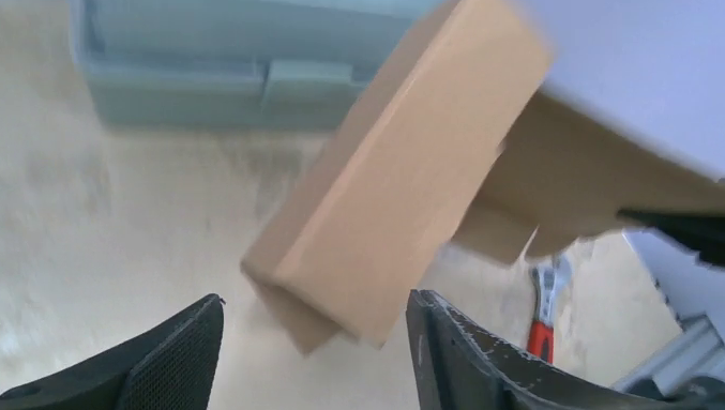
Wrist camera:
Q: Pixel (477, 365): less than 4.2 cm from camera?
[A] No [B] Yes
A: [A] No
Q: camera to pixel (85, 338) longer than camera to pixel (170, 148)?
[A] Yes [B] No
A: [B] No
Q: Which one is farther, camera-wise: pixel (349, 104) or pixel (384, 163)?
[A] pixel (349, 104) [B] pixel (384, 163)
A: [A] pixel (349, 104)
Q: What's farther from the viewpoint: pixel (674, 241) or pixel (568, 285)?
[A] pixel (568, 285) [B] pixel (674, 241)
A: [A] pixel (568, 285)
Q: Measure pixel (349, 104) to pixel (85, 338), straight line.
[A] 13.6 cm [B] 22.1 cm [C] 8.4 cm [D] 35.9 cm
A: [D] 35.9 cm
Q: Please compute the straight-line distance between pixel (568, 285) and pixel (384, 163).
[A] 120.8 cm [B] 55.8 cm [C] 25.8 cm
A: [B] 55.8 cm
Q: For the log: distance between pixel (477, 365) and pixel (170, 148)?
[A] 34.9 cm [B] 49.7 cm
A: [B] 49.7 cm
